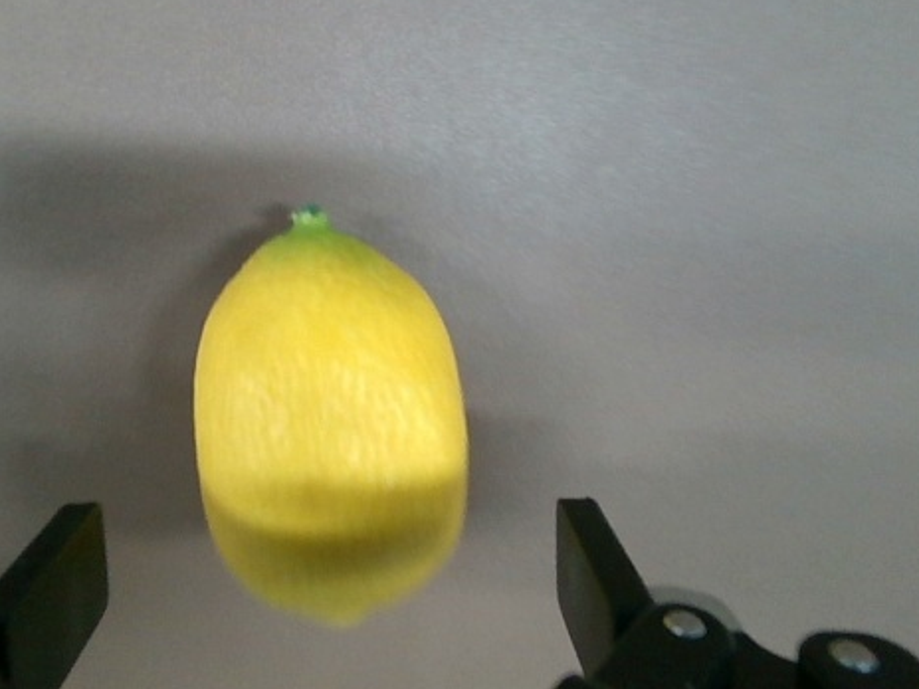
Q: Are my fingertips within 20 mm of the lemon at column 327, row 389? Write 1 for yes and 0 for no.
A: 0
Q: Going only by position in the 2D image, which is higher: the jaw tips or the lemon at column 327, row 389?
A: the lemon at column 327, row 389
